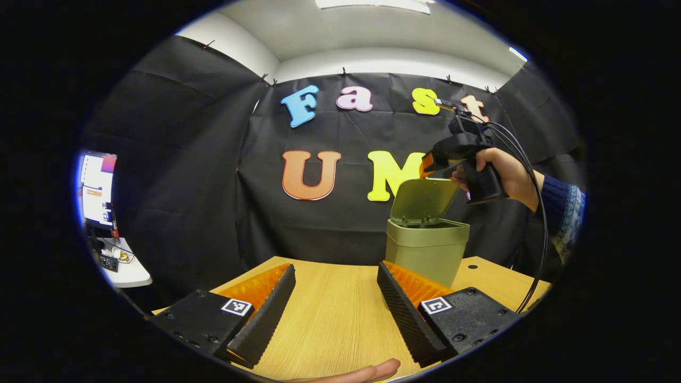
### distance the tabletop @ x=330, y=314 and point x=371, y=288
Use cm. Leave out the unit.
19.1

### Is it the tabletop @ x=330, y=314 or point x=274, y=147 that's farther from the camera?
point x=274, y=147

### Find the depth of point x=476, y=216. Use cm. Leave out the unit.
67.0

### From the camera's viewpoint, is point x=368, y=169 closer in than point x=348, y=292? Write 1 for yes and 0 for no.
0

### Estimate the distance between the camera and point x=379, y=73. Use cm. Leave out the unit.
86.2

### how far away is point x=371, y=288 from the camera in this shot
Use cm. Leave out the unit.
47.0

